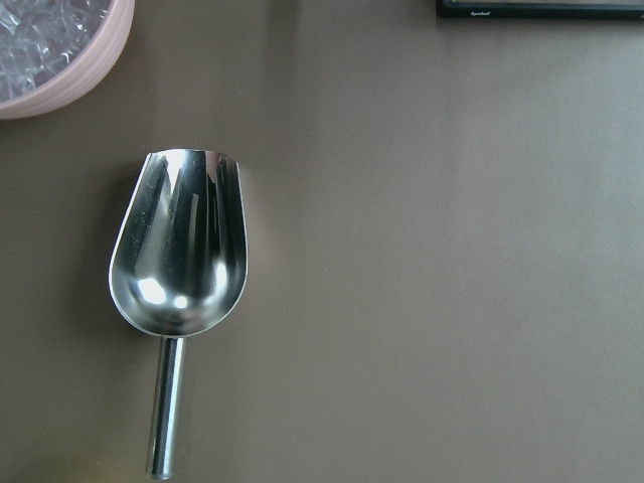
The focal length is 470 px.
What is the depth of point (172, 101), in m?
0.38
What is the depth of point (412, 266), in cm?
38.6
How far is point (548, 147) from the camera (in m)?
0.40
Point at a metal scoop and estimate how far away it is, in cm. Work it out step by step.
Position in the image: (177, 266)
Endpoints: (111, 291), (214, 325)
Size in the image = sqrt((214 - 111)^2 + (325 - 291)^2) = 108 px
True size: about 7.8 cm
Distance from the camera = focal length * true size / size in the image = 470 * 7.8 / 108 = 33.9 cm
